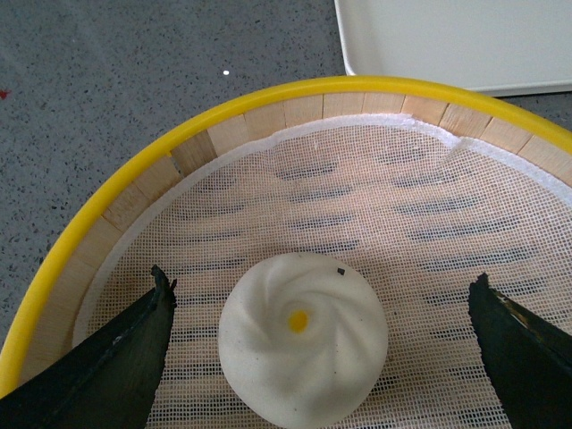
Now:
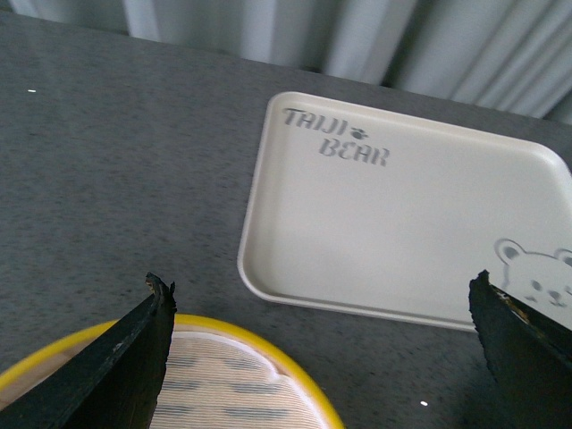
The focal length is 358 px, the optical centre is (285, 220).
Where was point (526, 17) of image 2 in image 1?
out of view
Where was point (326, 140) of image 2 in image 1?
out of view
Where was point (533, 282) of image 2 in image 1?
out of view
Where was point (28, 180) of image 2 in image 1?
[81, 59]
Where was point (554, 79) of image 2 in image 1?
out of view
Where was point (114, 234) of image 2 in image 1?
[194, 82]
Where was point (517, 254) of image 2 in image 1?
out of view
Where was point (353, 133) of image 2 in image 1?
out of view
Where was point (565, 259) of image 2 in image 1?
out of view
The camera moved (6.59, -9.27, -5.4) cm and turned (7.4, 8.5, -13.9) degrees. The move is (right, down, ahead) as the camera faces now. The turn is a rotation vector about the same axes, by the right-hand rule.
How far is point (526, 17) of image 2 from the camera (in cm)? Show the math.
Match in image 1: out of view, so can't triangulate
Depth ~ 39.4 cm
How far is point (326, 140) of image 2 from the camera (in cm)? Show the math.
Match in image 1: out of view, so can't triangulate
Depth ~ 42.8 cm
